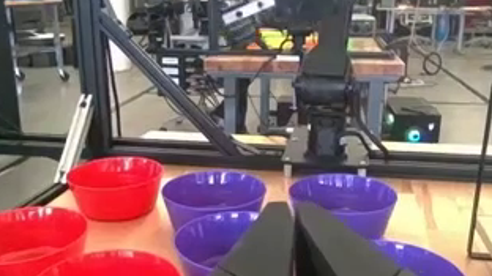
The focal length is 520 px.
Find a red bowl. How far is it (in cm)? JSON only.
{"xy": [125, 201], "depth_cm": 71.2}
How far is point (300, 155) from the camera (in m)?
0.87
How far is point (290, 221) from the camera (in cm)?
9.8
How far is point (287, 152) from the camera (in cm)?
89.5
